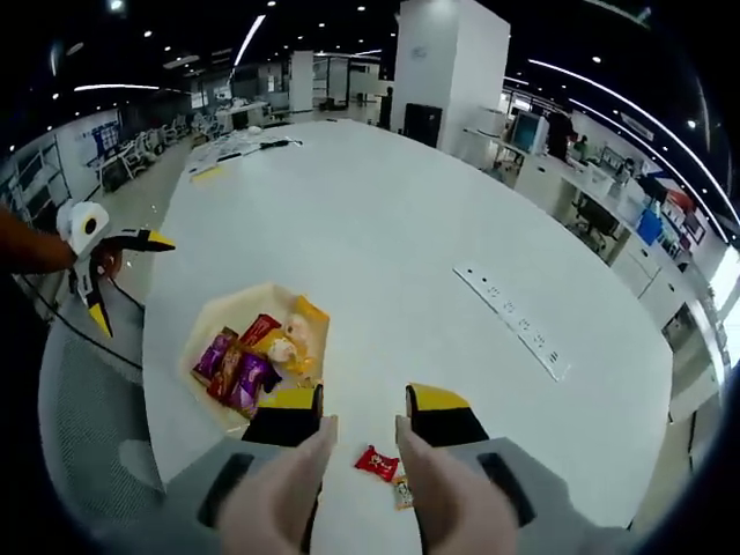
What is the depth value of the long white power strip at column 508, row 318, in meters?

0.364 m

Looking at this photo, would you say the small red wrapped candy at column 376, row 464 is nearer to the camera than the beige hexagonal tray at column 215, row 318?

yes

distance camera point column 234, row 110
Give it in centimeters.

353.8 cm

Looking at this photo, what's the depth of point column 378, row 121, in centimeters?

323.5 cm

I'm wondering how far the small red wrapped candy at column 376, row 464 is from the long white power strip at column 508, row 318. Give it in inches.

12.2 in

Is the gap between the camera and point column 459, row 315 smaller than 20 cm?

no

